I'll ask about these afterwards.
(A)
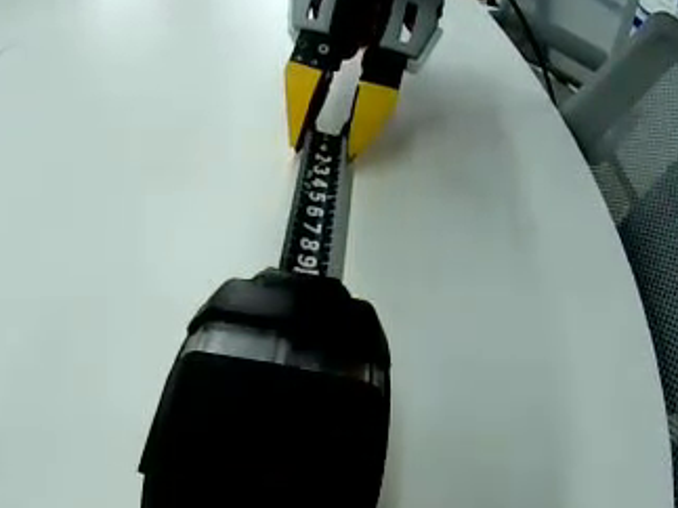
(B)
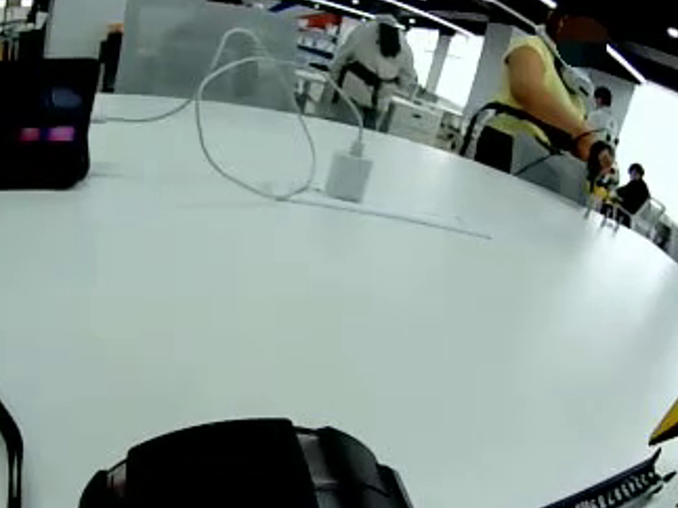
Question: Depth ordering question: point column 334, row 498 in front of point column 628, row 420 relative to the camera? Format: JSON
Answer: {"value": true}

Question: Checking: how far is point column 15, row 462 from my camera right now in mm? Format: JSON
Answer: {"value_mm": 121}

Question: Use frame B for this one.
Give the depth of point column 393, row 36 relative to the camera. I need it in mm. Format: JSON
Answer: {"value_mm": 2378}

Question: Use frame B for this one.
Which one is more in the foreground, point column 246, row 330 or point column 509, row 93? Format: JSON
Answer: {"value": "point column 246, row 330"}

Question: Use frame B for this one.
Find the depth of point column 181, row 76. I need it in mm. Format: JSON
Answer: {"value_mm": 1049}

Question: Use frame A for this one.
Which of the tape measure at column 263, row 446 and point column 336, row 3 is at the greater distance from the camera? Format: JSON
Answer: {"value": "point column 336, row 3"}

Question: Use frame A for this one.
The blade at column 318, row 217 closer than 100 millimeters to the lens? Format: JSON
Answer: {"value": false}

